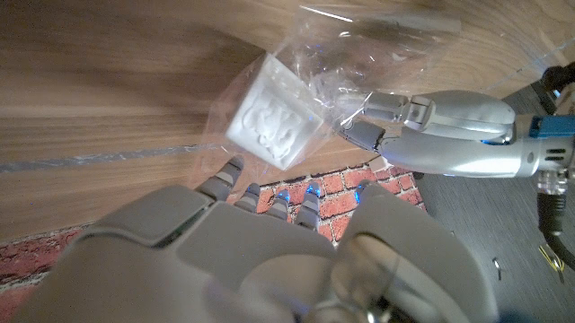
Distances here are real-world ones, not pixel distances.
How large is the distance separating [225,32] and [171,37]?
0.111 ft

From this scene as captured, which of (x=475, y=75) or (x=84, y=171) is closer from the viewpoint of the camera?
(x=84, y=171)

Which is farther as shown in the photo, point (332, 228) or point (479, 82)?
point (332, 228)

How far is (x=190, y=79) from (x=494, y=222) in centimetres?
207.2

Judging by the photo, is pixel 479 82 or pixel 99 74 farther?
pixel 479 82

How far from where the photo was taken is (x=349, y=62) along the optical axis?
7.90 inches

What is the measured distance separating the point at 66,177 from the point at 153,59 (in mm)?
199

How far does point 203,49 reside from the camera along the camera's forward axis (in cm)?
14.1

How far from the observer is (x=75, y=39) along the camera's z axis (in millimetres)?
110

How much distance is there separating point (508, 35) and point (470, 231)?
1.845 metres

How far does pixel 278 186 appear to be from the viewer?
598 mm

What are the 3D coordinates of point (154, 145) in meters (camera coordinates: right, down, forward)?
(-0.154, -0.024, 0.226)

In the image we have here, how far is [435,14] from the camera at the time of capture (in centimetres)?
18.5

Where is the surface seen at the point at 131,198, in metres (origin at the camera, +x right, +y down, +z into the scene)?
(-0.275, 0.049, 0.345)

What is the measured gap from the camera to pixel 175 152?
0.253 meters

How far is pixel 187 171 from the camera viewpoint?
0.318 metres

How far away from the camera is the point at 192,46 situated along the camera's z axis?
136 millimetres
